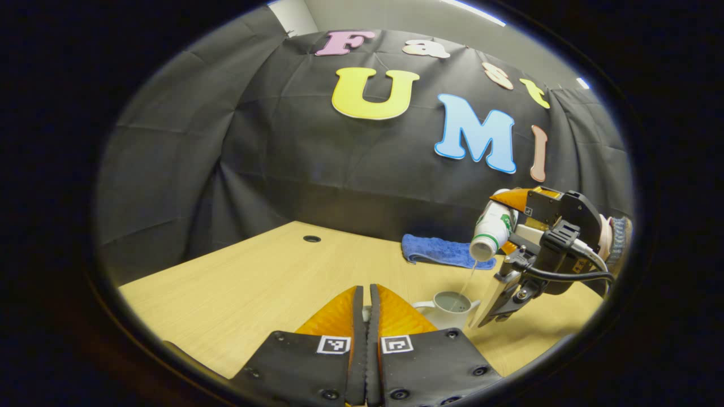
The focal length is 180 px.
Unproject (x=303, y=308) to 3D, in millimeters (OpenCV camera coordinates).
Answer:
(-92, 176, 232)

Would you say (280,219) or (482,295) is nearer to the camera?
(482,295)

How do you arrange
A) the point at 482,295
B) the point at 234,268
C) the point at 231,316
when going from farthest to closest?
the point at 482,295 > the point at 234,268 > the point at 231,316

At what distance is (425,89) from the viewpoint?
1.921ft

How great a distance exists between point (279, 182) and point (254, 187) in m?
0.13

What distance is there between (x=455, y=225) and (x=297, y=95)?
909 mm

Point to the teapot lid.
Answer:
[365, 311]

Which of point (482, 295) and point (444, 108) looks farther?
point (444, 108)

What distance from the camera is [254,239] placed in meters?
0.46

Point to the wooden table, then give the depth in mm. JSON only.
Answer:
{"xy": [254, 289], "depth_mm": 244}

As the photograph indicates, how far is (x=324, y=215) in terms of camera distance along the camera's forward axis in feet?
2.33

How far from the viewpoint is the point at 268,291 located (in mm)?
250

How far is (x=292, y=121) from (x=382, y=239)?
659 millimetres

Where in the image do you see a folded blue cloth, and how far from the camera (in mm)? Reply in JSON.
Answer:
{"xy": [441, 252], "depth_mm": 531}

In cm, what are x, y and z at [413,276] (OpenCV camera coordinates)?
(12.9, 19.2, 41.0)

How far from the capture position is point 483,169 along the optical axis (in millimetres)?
583

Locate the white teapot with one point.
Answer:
(450, 308)

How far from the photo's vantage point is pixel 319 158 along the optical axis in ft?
2.11

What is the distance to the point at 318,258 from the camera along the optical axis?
0.44 meters

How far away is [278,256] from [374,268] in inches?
9.63

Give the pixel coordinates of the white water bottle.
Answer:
(491, 229)

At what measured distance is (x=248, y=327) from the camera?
0.15 m
